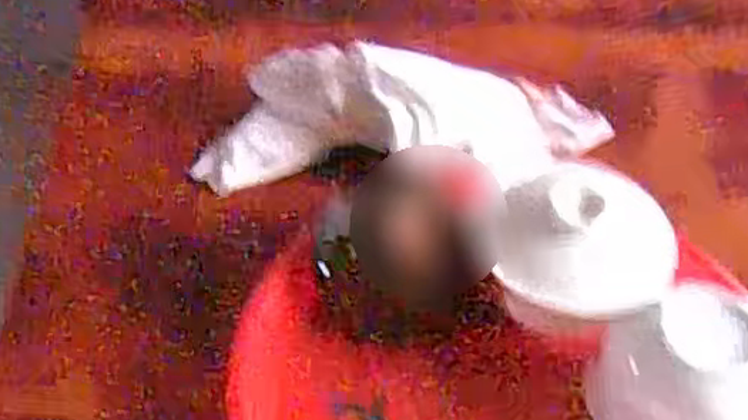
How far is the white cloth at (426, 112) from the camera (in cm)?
54.3
